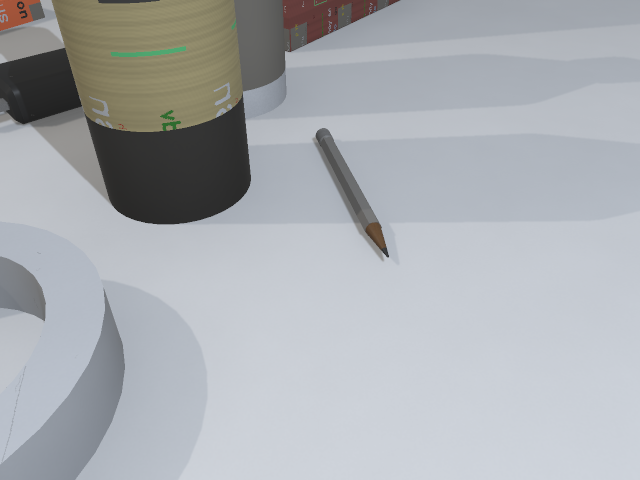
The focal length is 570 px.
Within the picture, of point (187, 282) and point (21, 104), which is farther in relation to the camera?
point (21, 104)

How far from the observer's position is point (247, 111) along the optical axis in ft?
0.945

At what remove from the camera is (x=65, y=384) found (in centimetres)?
13.2

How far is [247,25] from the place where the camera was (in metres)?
0.263

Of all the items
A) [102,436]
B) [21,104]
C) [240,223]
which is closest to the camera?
[102,436]

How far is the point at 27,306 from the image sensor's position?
0.593 ft

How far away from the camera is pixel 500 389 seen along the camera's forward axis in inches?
6.26

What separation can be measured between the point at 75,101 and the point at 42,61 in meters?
0.030

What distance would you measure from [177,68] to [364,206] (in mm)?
83

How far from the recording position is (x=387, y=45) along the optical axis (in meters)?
0.371

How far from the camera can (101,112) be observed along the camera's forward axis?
0.195 metres

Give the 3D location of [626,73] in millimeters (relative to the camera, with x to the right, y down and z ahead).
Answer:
(180, -98, 333)

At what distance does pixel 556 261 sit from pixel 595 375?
0.165ft

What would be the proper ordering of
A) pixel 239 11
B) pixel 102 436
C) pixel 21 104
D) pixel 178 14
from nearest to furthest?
pixel 102 436
pixel 178 14
pixel 239 11
pixel 21 104

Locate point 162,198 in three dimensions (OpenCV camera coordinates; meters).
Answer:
(-0.059, -0.016, 0.213)

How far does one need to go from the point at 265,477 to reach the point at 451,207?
13.2 centimetres

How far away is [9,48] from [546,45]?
1.152 feet

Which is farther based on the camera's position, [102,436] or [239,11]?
[239,11]

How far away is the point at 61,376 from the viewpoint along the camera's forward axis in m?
0.134

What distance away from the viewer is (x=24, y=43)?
1.244 feet

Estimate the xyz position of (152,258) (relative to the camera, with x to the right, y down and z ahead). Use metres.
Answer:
(-0.060, 0.007, 0.204)

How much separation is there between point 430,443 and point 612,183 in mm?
155
